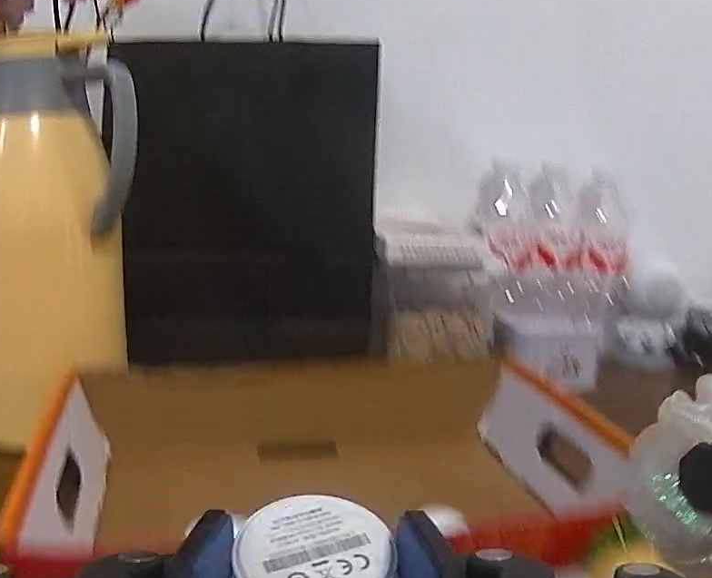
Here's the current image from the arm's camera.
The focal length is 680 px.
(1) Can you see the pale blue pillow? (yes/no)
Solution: no
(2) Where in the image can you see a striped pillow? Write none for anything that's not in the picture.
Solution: none
(3) Locate the open red cardboard box with one point. Write none for anything that's not in the picture.
Solution: x=286, y=435
(4) Locate the black paper bag with one point. Write none for anything that's not in the picture.
Solution: x=249, y=199
(5) What distance separates the point at x=490, y=36 from the camera? Answer in cm. No need to be exact. Number only.
Solution: 73
(6) Find the round white disc and give the pixel. Write none for anything that's not in the picture.
Solution: x=314, y=565
